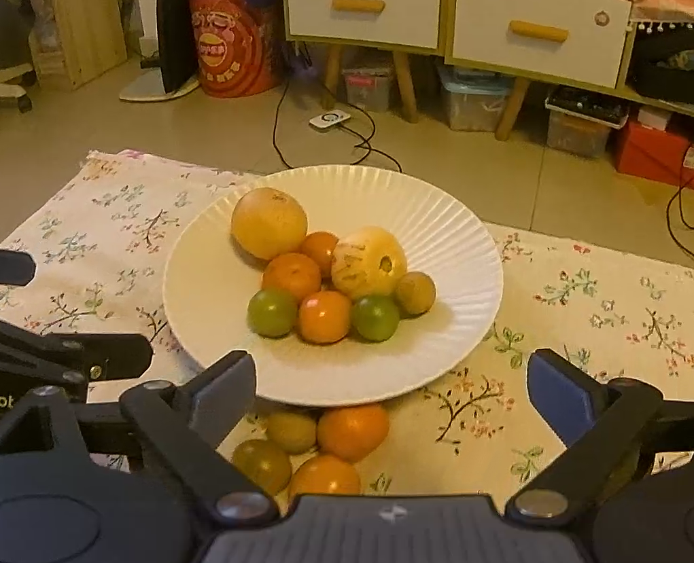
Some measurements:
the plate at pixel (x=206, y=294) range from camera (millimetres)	312
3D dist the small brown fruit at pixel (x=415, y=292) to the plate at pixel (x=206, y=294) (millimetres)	130
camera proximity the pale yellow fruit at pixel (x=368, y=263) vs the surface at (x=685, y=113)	pale yellow fruit at pixel (x=368, y=263)
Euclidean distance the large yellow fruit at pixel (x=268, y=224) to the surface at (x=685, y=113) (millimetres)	966
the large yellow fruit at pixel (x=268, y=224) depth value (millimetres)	322
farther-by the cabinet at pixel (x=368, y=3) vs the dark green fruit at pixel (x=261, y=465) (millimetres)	741
